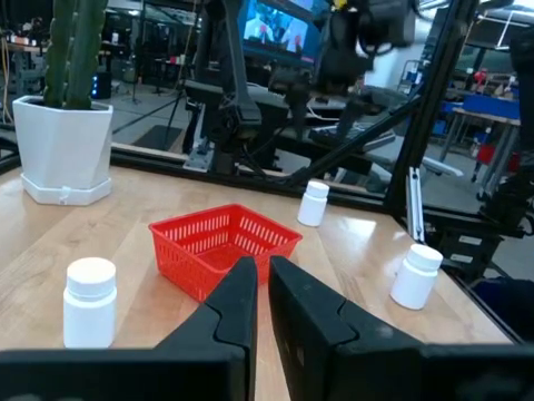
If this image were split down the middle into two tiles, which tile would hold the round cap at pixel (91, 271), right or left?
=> Left
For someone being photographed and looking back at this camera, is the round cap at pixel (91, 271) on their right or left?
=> Right
